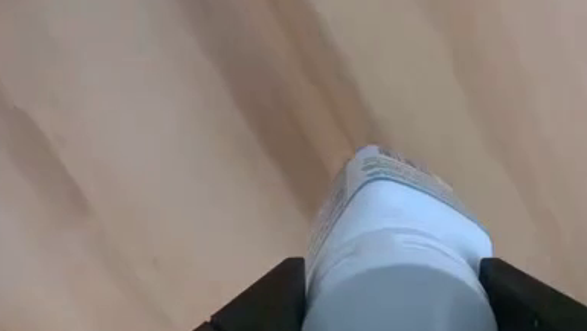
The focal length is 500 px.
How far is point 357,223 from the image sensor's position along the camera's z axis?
0.105 meters

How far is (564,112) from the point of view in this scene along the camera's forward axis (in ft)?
0.560

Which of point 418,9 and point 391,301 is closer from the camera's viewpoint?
point 391,301

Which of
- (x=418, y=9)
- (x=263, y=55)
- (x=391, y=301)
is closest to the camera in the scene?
(x=391, y=301)

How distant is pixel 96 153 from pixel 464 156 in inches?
9.01

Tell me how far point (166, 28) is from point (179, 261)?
0.472 feet

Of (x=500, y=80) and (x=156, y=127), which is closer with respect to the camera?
(x=500, y=80)

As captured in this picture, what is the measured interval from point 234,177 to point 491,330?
245 mm

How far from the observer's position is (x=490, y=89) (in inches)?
6.65

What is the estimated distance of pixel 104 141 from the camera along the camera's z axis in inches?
12.35

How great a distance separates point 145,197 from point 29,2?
127 millimetres

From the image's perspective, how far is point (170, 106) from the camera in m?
0.312

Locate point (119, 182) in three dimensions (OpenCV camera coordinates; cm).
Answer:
(-10.6, 1.1, 31.7)

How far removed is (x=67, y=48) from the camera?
0.307 m

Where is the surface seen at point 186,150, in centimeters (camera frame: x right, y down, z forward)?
(-6.5, -0.9, 31.6)

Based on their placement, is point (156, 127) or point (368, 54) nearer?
point (368, 54)

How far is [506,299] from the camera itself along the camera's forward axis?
8.4 cm

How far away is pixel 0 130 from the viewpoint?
1.021ft

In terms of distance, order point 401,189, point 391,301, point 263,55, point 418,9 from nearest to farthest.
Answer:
point 391,301, point 401,189, point 418,9, point 263,55

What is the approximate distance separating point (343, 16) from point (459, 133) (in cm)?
5.7

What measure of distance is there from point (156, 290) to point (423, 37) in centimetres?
24.2

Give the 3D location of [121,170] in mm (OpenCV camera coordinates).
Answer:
(-104, 3, 316)

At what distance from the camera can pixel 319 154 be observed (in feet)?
1.044
